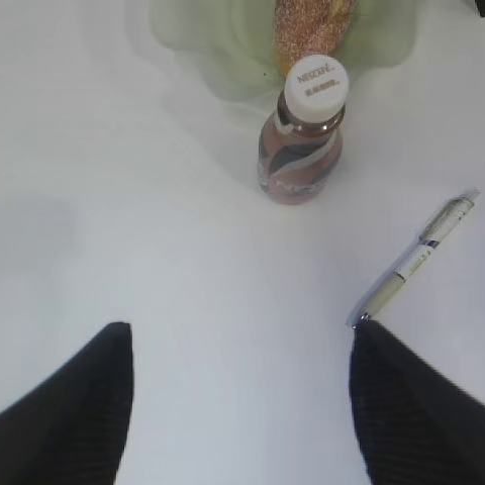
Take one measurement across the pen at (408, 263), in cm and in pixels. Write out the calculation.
Real span ≈ 14.7 cm
Opposite edges: (354, 325), (472, 190)
Apparent span = √((472 − 354)² + (325 − 190)²) = 179 px
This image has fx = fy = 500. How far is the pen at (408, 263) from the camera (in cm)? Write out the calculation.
Depth = focal length × real span / apparent span = 500 × 14.7 / 179 = 41.1 cm
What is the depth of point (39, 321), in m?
0.39
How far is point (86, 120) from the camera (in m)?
0.42
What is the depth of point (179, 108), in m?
0.42
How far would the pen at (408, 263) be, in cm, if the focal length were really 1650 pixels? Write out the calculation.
Depth = focal length × real span / apparent span = 1650 × 14.7 / 179 = 135.5 cm
